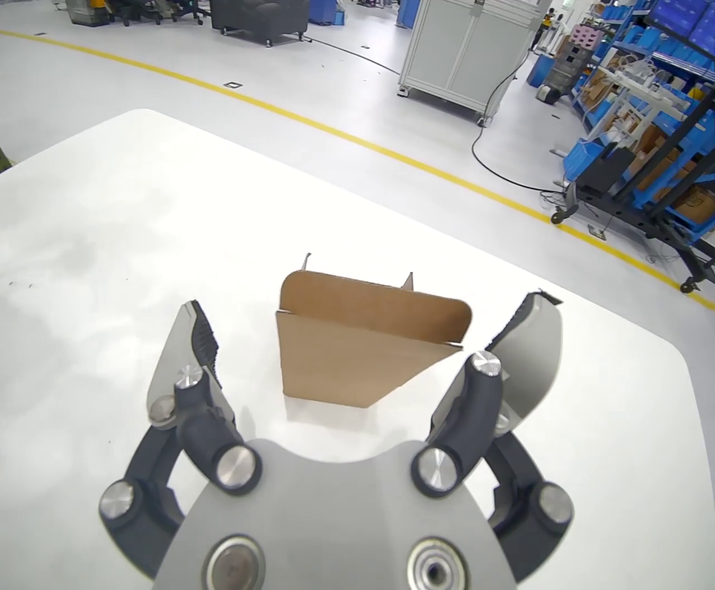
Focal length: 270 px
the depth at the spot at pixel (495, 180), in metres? Roughly 1.863 metres
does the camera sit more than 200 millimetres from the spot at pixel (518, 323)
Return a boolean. False
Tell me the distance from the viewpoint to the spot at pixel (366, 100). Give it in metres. Roughly 2.237 metres
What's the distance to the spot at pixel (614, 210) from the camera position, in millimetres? Roughly 1659 millimetres
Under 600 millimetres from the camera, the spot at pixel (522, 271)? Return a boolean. True
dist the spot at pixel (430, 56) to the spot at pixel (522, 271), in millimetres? Roughly 2735 millimetres
